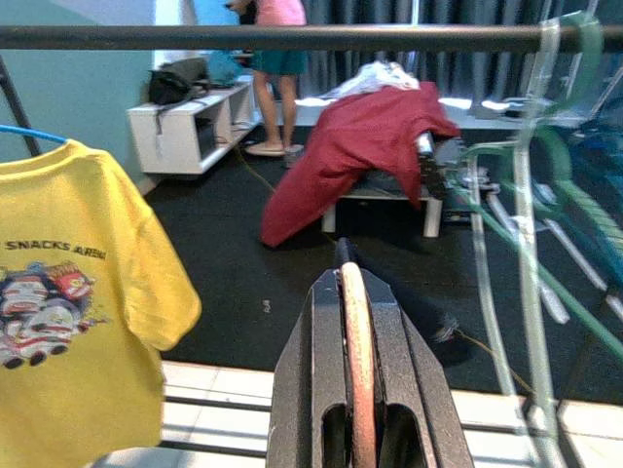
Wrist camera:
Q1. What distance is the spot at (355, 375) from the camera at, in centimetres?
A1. 7.3 cm.

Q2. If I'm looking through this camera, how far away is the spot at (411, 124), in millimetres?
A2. 1413 mm.

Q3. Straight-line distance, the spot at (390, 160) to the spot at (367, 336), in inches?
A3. 52.5 in.

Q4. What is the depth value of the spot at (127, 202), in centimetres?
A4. 49.7 cm.

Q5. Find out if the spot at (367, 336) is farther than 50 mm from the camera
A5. Yes.

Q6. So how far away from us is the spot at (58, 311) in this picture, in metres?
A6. 0.511 m.

